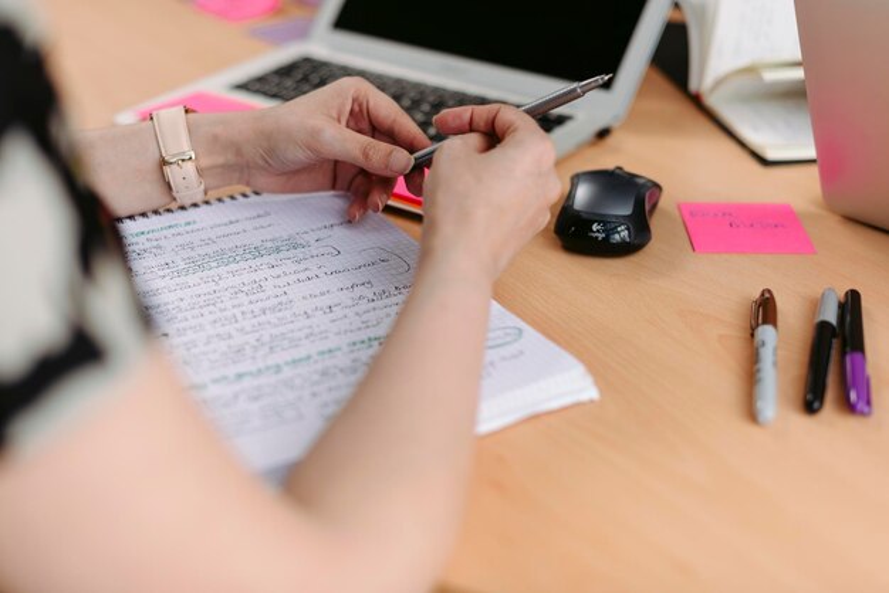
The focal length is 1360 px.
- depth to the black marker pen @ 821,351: 72.9 cm
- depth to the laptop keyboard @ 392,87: 105.3 cm
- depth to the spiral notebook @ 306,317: 74.5 cm
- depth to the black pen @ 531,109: 81.7 cm
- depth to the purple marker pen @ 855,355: 72.6 cm
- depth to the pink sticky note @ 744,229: 86.8 cm
